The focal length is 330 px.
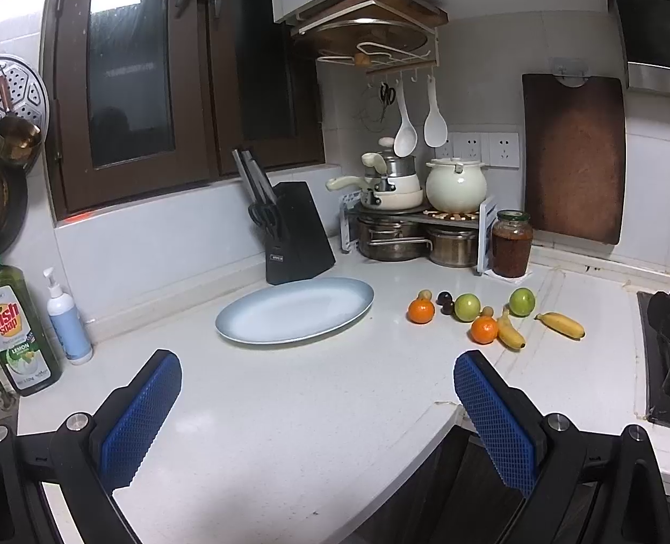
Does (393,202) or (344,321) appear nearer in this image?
(344,321)

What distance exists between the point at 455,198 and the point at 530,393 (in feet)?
1.63

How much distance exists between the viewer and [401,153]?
2.603 ft

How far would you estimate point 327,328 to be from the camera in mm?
561

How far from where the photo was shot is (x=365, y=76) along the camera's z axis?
0.84 metres

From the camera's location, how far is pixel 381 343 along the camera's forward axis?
522mm

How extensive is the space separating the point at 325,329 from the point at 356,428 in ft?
0.76

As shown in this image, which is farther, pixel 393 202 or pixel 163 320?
pixel 393 202

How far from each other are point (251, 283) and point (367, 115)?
58.6 centimetres

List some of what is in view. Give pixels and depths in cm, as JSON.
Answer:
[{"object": "plate", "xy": [294, 311], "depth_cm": 64.8}, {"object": "knife block", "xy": [296, 243], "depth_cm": 73.6}, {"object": "jar", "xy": [512, 243], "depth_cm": 66.1}, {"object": "worktop", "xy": [311, 419], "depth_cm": 37.7}]

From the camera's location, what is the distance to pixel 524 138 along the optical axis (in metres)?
0.69

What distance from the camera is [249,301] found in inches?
26.11

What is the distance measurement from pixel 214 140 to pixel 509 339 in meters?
0.75

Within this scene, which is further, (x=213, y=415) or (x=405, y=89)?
(x=405, y=89)

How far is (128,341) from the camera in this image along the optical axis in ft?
1.82

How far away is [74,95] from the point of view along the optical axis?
1.443ft

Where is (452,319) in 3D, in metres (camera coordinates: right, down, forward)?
(0.212, 0.087, 0.566)

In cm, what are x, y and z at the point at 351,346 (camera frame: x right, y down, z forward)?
(2.6, 12.0, 52.0)
